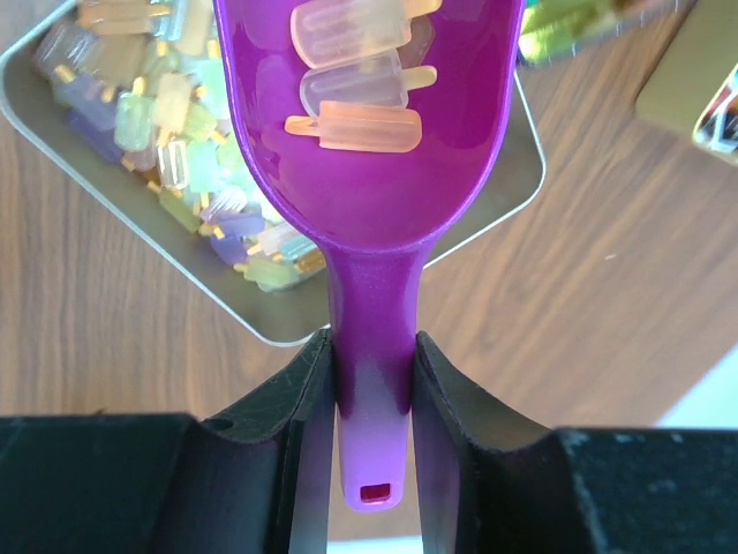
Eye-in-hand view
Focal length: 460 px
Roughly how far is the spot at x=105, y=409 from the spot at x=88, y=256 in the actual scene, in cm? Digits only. 13.6
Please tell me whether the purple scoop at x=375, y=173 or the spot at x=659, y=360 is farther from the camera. spot at x=659, y=360
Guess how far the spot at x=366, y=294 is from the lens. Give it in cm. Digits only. 10.6
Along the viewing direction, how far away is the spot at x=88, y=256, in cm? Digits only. 26.6
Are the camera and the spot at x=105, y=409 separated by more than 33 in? no
